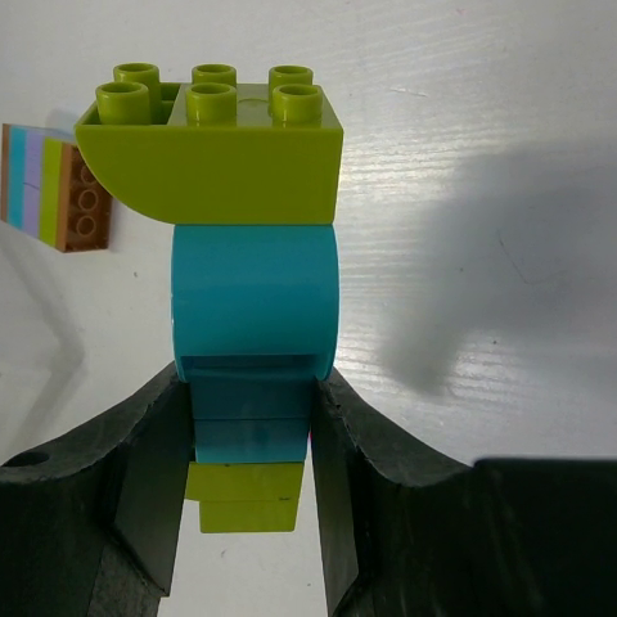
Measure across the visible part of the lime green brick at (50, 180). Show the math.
Actual size ~ 6.1 cm
Edge pixels: (47, 243), (53, 139)
Apparent size = sqrt((53 - 47)**2 + (243 - 139)**2) = 104 px
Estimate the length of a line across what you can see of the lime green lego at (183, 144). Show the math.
Actual size ~ 4.9 cm
Edge pixels: (79, 144), (341, 144)
Apparent size = 341 - 79 = 262 px
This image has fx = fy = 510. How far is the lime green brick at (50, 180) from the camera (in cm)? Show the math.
Depth = focal length * actual size / apparent size = 510 * 6.1 / 104 = 29.9 cm
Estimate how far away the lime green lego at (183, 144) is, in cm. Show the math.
Depth = focal length * actual size / apparent size = 510 * 4.9 / 262 = 9.5 cm
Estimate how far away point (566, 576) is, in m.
0.030
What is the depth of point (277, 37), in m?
0.223
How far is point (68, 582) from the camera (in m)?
0.063
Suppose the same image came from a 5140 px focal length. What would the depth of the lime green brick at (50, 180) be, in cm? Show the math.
Depth = focal length * actual size / apparent size = 5140 * 6.1 / 104 = 301.5 cm
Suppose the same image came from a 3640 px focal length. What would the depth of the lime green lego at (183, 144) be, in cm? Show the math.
Depth = focal length * actual size / apparent size = 3640 * 4.9 / 262 = 68.1 cm
